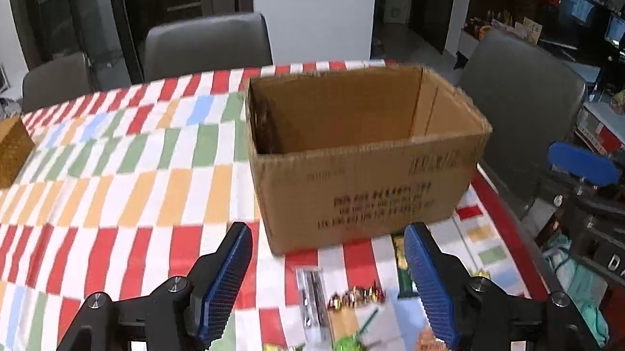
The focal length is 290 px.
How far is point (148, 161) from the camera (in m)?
0.42
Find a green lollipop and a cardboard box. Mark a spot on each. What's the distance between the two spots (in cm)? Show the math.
Green lollipop: pixel (348, 349), depth ≈ 22.3 cm
Cardboard box: pixel (372, 151), depth ≈ 23.3 cm
Gap in the image plane ≈ 18.1 cm
Depth gap = 23.3 − 22.3 = 1.0 cm
Straight-line distance = √(gap in the image plane² + depth gap²) = √(18.1² + 1.0²) = 18.1 cm
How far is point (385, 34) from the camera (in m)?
3.02
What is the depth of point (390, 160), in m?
0.24
